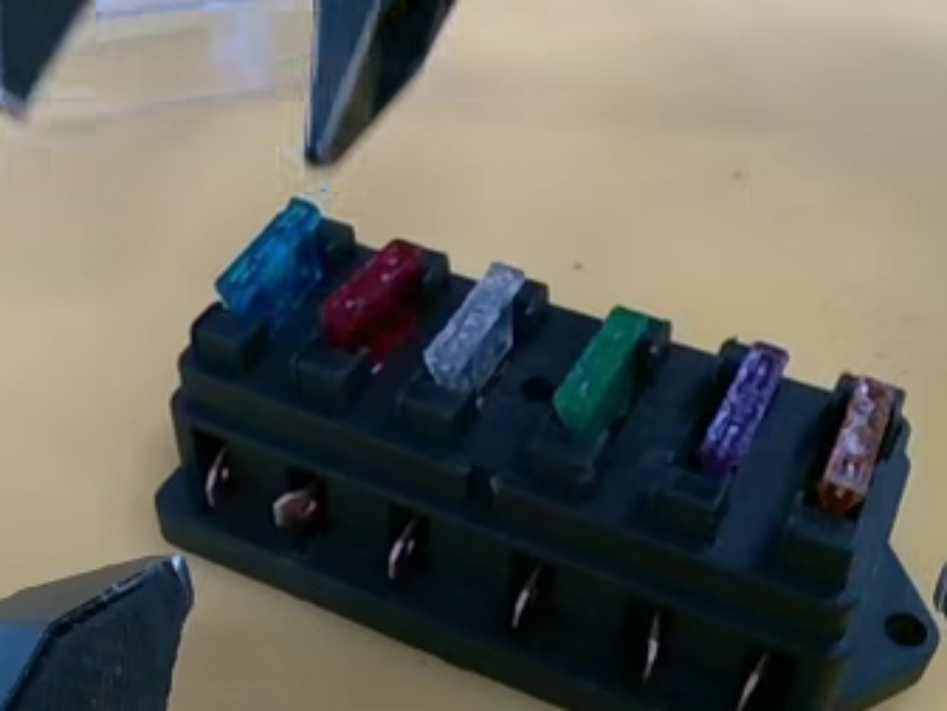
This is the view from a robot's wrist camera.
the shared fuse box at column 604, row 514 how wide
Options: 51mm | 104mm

51mm

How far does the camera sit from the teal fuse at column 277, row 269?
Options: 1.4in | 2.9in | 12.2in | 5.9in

5.9in

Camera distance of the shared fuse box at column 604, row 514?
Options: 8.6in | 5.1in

5.1in

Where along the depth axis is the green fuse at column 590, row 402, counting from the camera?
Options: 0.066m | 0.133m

0.133m

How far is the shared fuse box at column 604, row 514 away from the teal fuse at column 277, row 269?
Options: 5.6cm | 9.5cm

5.6cm

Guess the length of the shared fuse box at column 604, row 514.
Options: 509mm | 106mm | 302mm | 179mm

106mm

